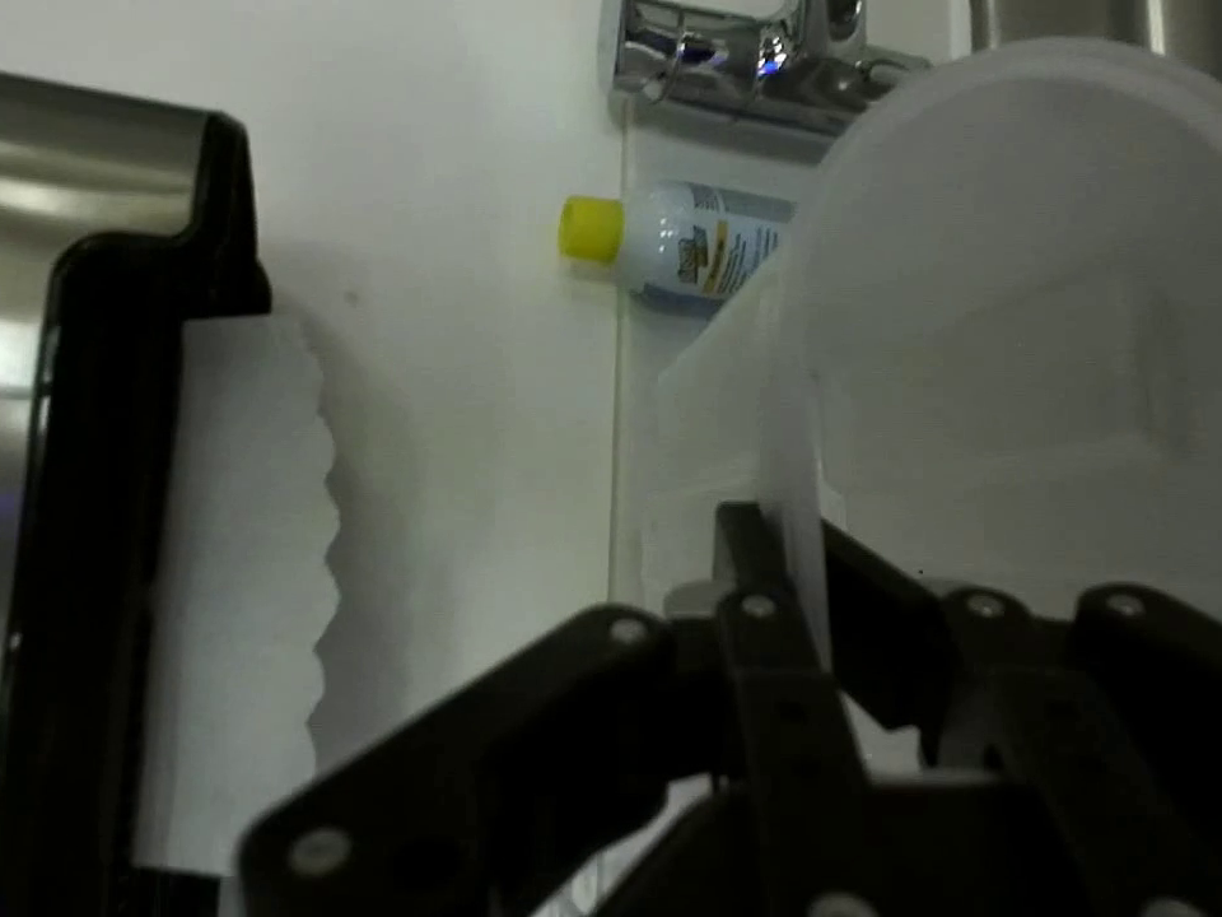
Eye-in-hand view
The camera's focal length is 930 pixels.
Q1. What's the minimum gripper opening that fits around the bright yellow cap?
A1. 3.2 cm

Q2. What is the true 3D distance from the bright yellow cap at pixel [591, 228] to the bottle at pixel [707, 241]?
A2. 6.0 cm

